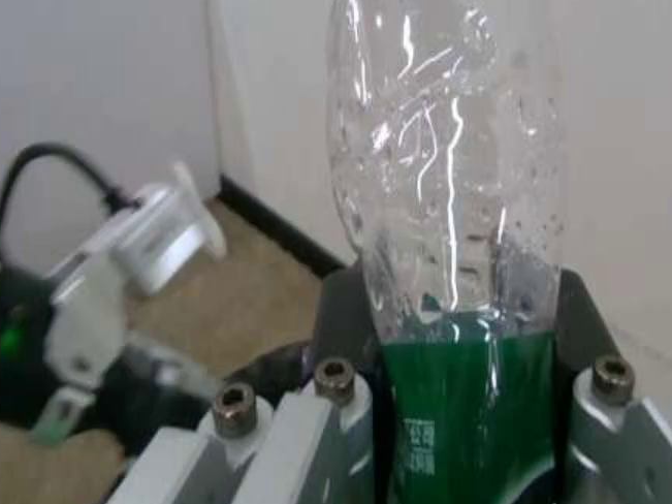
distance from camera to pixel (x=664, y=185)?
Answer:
About 0.505 m.
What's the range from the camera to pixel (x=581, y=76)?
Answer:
About 0.537 m.
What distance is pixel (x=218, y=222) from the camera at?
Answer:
About 1.080 m.
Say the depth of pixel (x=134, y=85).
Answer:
About 0.934 m.
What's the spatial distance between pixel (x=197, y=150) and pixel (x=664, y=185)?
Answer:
About 0.839 m.
